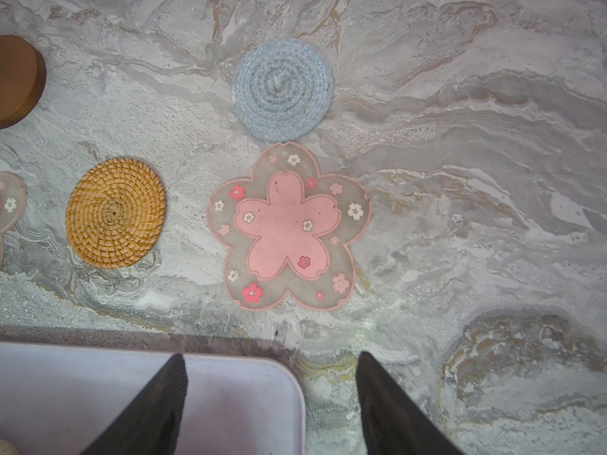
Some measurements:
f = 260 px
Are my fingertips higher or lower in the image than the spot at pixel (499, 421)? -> Higher
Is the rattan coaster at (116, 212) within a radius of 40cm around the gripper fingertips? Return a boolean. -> True
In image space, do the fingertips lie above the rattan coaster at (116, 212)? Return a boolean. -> False
